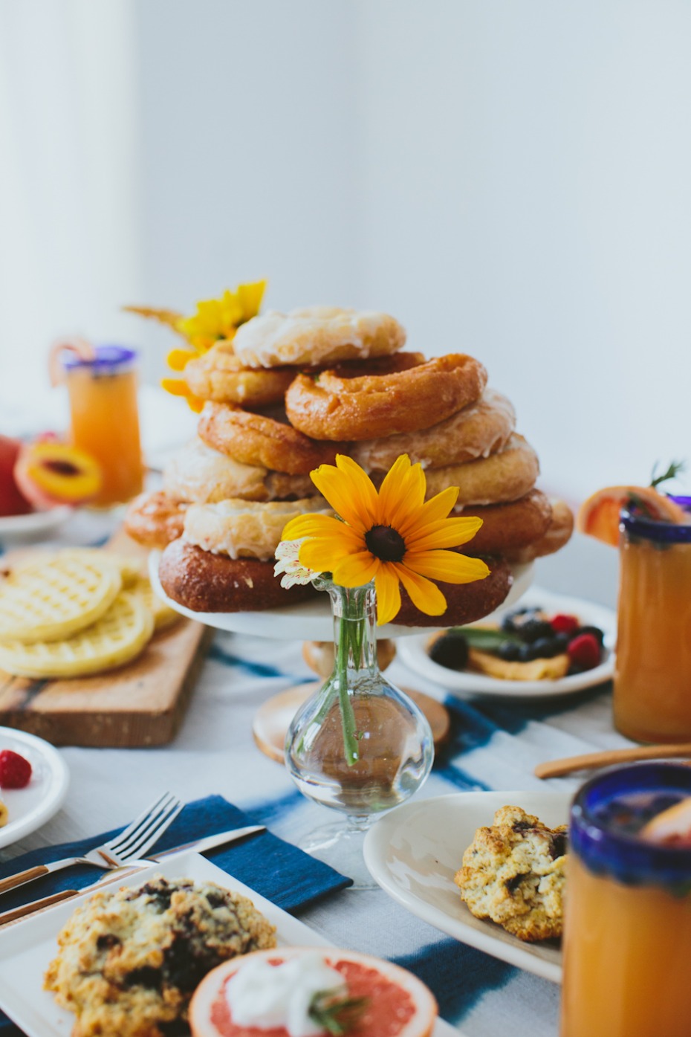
distance from camera to the clear glass bud vase at (357, 737): 35.6 inches
camera depth of the chocolate chip scone at (516, 874): 32.7 inches
camera-to-glazed donut at (383, 396) distance: 38.2 inches
depth to the white cake stand at (307, 613): 38.8 inches
